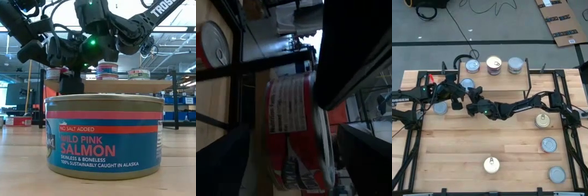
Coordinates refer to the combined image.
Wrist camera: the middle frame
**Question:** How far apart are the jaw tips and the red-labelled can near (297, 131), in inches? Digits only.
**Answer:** 0.6

